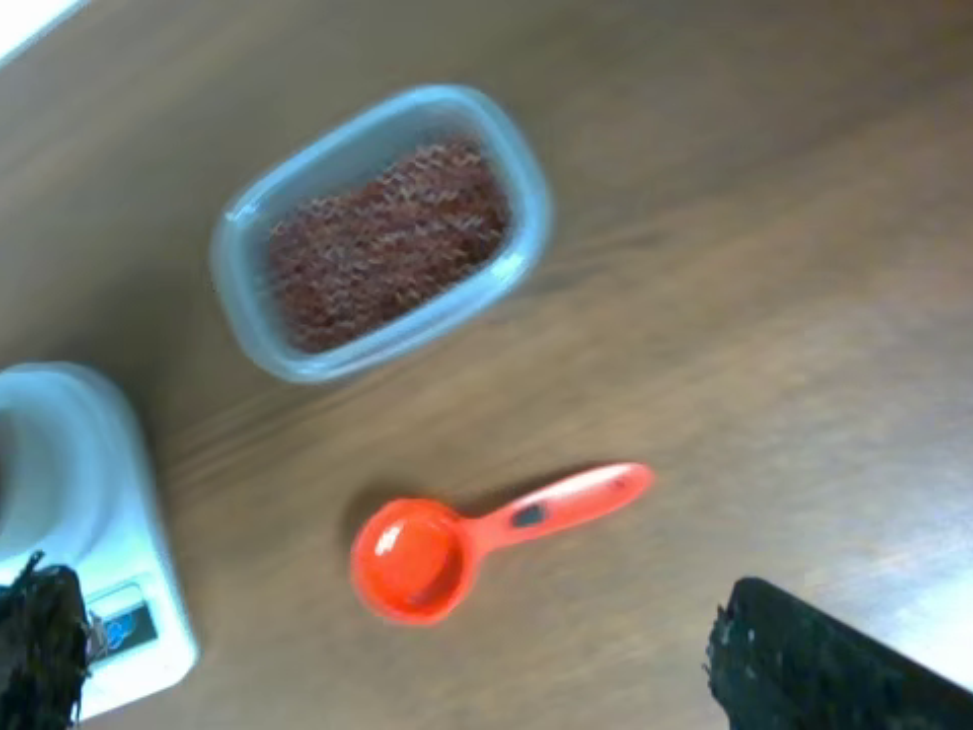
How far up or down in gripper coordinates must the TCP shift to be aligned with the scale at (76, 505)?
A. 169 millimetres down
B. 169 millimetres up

A

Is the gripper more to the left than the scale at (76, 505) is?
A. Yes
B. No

B

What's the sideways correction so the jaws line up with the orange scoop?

5 millimetres to the right.

